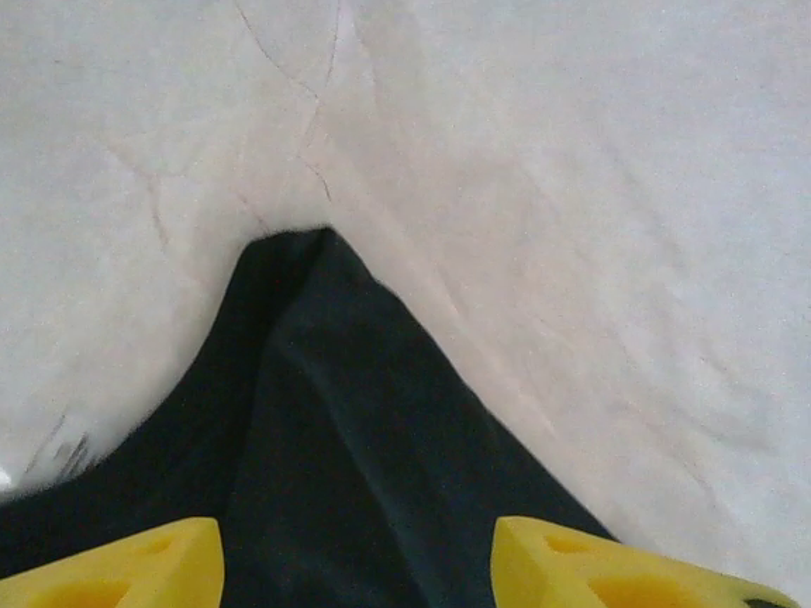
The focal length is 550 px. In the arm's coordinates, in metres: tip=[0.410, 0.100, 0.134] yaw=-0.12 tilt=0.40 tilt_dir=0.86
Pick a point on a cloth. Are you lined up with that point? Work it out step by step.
Cloth: pixel (334, 465)
Going straight down, the gripper lands at: (284, 397)
Gap right in the picture ≈ 0.018 m
Gap up in the picture ≈ -0.027 m
Picture right, in the arm's axes = (cos(yaw), sin(yaw)) = (cos(-0.12), sin(-0.12)) = (0.993, -0.120)
Picture up, in the arm's axes = (-sin(yaw), cos(yaw)) = (0.120, 0.993)
Move = gap right × picture right + gap up × picture up = 0.018 × (0.993, -0.120) + (-0.027) × (0.120, 0.993) = (0.015, -0.029) m
New position = tip + move = (0.410, 0.100) + (0.015, -0.029) = (0.425, 0.071) m
Distance to move = √(0.015² + (-0.029)²) = 0.033 m
Lined up (within 0.02 m)? 0.033 ≥ 0.02, so no
